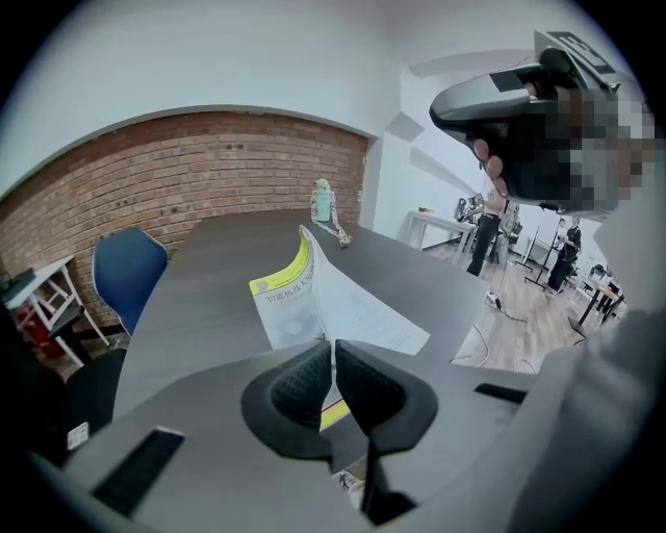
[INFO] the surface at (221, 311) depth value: 24.6 cm
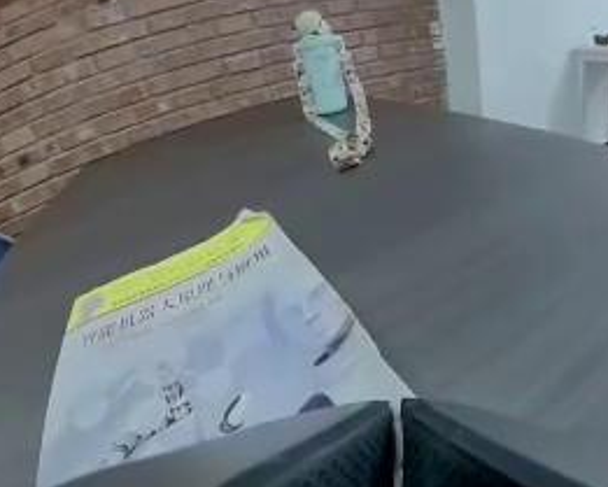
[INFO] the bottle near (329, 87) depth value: 79.0 cm
